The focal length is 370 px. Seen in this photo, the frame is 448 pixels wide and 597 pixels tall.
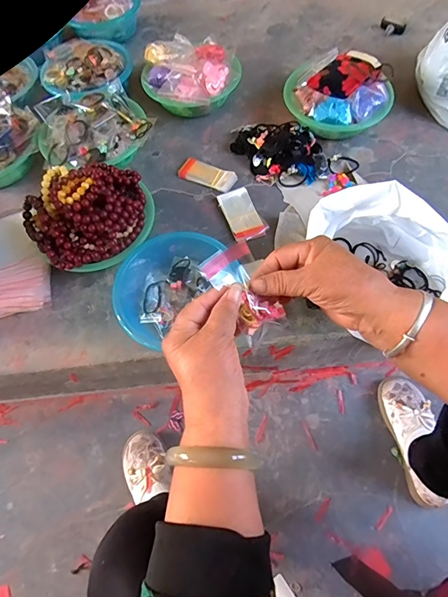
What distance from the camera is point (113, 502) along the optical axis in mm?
736

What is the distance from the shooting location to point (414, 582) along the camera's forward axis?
657mm

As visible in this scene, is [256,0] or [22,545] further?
[256,0]

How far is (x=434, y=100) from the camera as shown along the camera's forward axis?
0.882 metres

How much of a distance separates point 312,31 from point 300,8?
0.456ft

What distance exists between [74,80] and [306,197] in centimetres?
62.9

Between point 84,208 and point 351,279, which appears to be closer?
point 351,279

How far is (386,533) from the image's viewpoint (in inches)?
27.19

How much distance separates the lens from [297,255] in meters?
0.336

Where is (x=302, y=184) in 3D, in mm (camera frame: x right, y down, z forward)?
(173, -253, 821)

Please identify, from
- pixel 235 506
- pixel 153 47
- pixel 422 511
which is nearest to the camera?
pixel 235 506

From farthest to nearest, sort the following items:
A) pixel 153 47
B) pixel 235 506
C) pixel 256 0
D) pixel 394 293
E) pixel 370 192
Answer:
pixel 256 0
pixel 153 47
pixel 370 192
pixel 394 293
pixel 235 506

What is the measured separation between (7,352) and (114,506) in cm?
36.6

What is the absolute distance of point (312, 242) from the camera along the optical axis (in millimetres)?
333

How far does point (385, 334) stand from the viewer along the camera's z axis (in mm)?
313

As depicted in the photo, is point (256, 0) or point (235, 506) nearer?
point (235, 506)

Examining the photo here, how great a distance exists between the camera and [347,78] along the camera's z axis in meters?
0.771

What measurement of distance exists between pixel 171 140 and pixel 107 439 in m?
0.711

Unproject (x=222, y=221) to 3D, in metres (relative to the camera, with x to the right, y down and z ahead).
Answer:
(-0.003, -0.165, 0.795)

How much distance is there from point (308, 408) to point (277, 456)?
11.9 centimetres

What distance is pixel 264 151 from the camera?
82.2 cm

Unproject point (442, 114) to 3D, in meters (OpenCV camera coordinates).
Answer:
(0.523, -0.441, 0.890)

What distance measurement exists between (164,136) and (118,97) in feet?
0.435
